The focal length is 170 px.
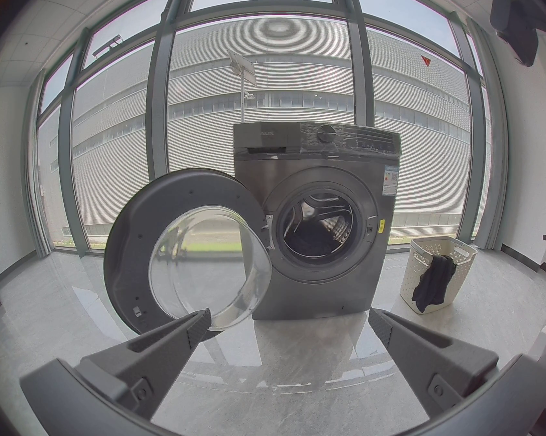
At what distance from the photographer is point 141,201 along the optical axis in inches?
10.04

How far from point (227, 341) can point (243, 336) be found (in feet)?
0.25

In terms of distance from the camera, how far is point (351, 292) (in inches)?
25.95

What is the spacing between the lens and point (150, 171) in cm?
103.8

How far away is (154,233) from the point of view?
0.28 meters

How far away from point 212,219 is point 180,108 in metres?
1.21

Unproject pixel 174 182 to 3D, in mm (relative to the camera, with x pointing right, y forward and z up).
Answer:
(-189, 298, 70)

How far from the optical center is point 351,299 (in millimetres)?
671

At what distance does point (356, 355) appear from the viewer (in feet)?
1.64

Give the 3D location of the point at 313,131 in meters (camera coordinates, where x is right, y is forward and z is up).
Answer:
(0.123, 0.487, 0.272)

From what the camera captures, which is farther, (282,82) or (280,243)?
(282,82)

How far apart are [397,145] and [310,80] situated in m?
0.88

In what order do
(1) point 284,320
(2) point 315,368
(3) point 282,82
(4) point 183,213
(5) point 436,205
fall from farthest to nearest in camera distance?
1. (5) point 436,205
2. (3) point 282,82
3. (1) point 284,320
4. (2) point 315,368
5. (4) point 183,213

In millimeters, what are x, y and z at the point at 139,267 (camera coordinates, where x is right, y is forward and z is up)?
(-248, 257, -87)

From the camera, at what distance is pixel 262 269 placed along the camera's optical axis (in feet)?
1.41

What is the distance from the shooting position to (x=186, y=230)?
330mm

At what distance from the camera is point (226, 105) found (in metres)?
1.05

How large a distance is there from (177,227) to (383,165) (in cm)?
63.8

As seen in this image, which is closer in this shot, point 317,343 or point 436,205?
point 317,343

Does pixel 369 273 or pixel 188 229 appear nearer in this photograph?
pixel 188 229

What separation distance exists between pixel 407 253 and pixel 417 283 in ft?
2.54

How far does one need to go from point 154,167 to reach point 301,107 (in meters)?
1.09

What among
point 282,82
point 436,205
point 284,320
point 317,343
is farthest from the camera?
point 436,205
